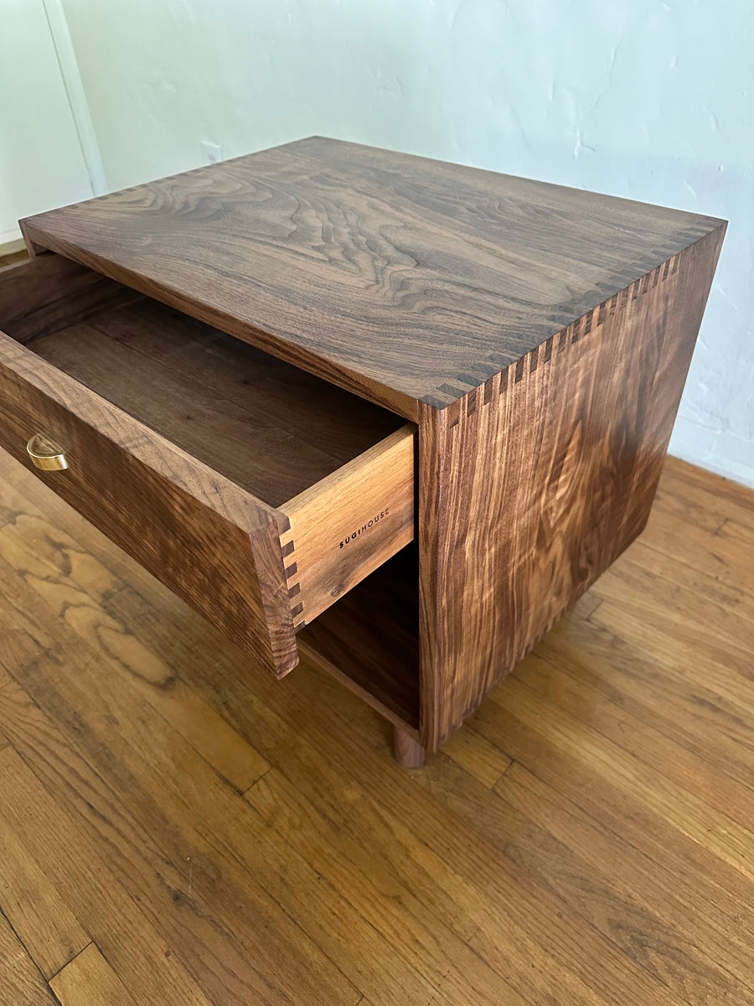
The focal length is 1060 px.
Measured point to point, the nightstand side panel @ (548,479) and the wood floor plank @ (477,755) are 288 mm apart.
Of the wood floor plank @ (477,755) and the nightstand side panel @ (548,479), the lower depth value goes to the nightstand side panel.
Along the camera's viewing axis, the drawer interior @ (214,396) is 909 mm out.
